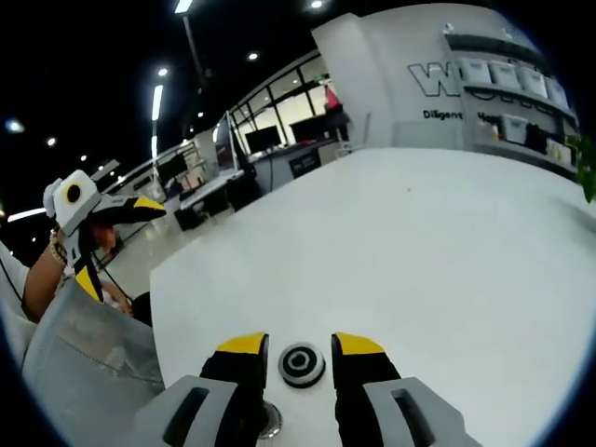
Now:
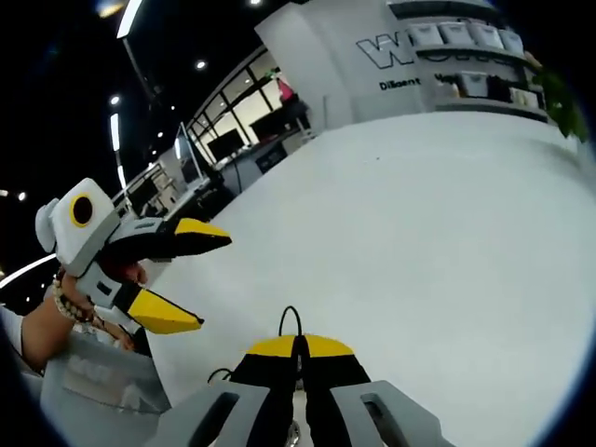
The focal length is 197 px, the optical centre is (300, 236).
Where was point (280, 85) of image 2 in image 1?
[327, 92]
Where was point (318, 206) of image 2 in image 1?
[344, 222]
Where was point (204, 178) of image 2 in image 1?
[238, 169]
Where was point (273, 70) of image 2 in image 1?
[322, 76]
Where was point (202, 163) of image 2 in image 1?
[238, 153]
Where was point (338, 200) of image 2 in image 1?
[365, 221]
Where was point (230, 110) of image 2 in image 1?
[273, 106]
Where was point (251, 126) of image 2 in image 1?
[291, 126]
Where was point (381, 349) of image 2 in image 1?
hidden
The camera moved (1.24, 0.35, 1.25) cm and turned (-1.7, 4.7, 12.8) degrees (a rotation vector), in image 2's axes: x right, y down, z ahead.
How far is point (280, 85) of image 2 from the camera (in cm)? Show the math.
Match in image 1: (327, 92)
Lens distortion: too large to triangulate
Depth: about 182.2 cm
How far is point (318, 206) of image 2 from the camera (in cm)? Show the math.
Match in image 1: (344, 222)
Lens distortion: small
With the camera's turn undone = (344, 222) rotated by (1.7, -4.7, -12.8) degrees = (323, 209)
Disparity in x = 323 - 318 = 5 px, too small to triangulate
Depth: about 35.3 cm
